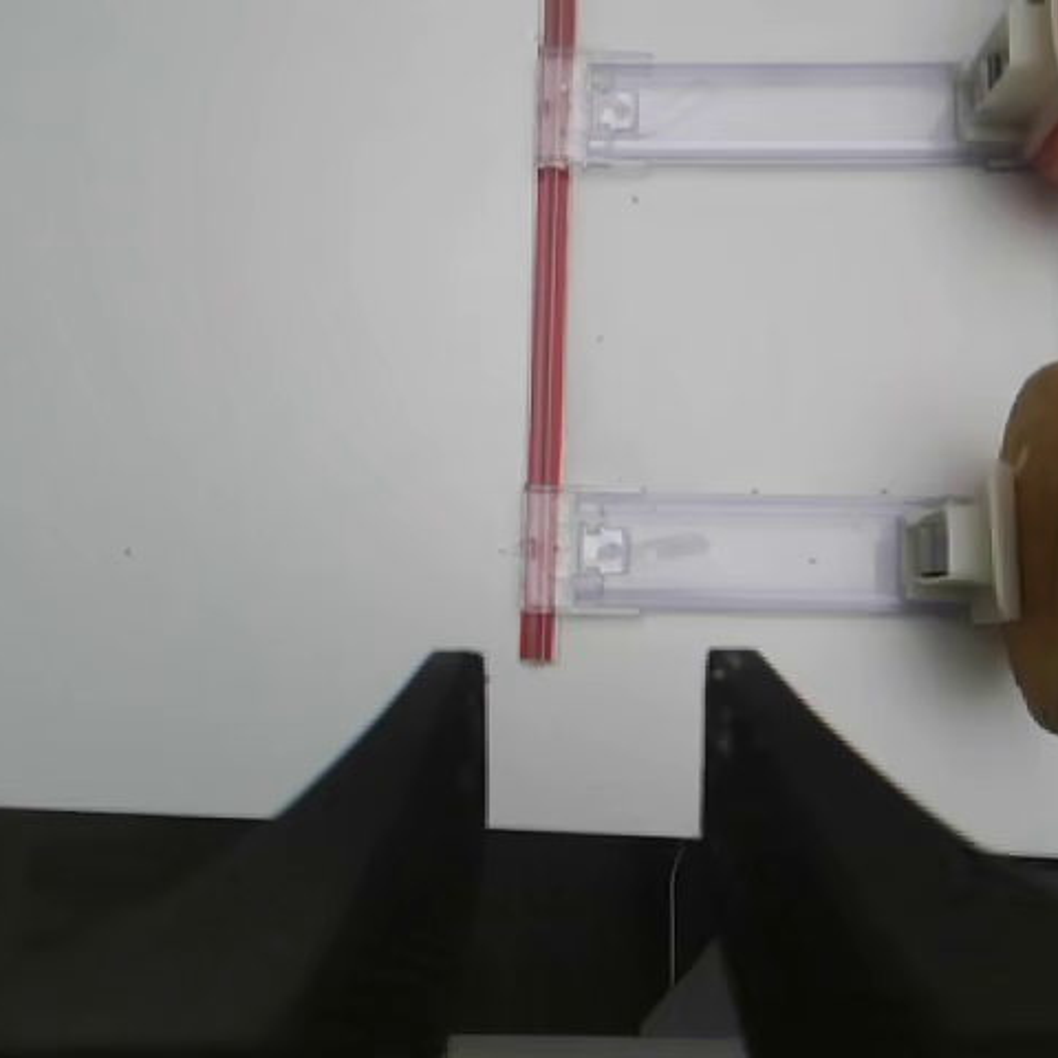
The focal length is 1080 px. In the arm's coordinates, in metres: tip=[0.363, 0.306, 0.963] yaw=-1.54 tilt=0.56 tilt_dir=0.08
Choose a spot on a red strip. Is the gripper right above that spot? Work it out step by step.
Red strip: pixel (549, 435)
Spot straight below the gripper: (606, 696)
Offset right in the image ≈ -0.017 m
Offset up in the image ≈ 0.080 m
Image right, in the arm's axes = (cos(yaw), sin(yaw)) = (cos(-1.54), sin(-1.54)) = (0.031, -1.000)
Image up, in the arm's axes = (-sin(yaw), cos(yaw)) = (1.000, 0.031)
Move = offset right × image right + offset up × image up = -0.017 × (0.031, -1.000) + 0.080 × (1.000, 0.031) = (0.079, 0.019) m
New position = tip + move = (0.363, 0.306) + (0.079, 0.019) = (0.442, 0.325) m
Distance to move = √(0.079² + 0.019²) = 0.081 m
Lined up (within 0.02 m)? 0.081 ≥ 0.02, so no
